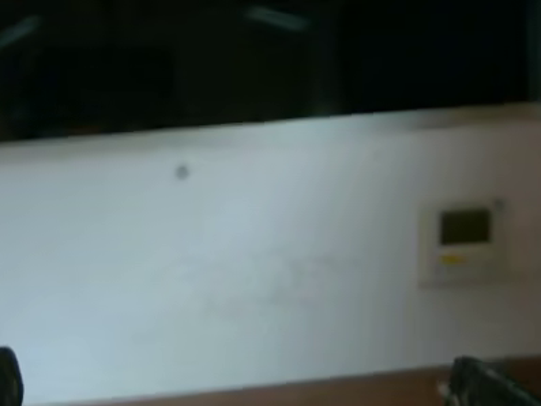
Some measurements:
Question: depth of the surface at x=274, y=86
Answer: 26.5 in.

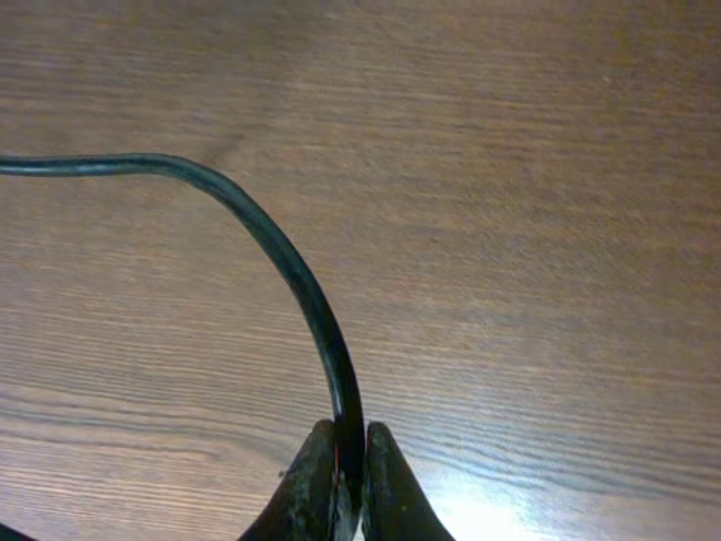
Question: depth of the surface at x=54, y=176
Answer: 10.2 in.

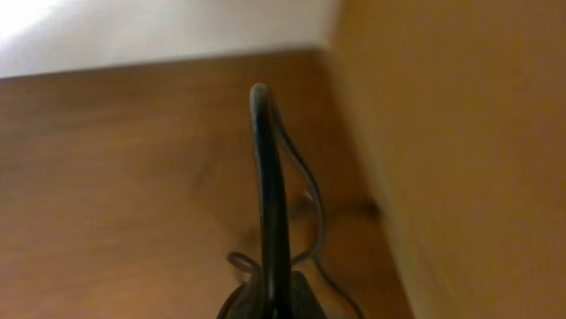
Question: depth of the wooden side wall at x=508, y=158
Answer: 11.5 in.

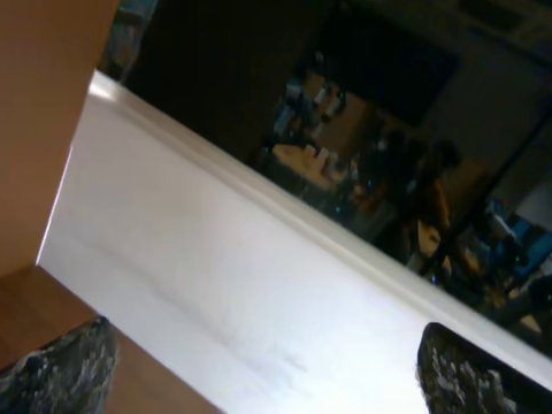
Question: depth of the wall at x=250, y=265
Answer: 23.5 in.

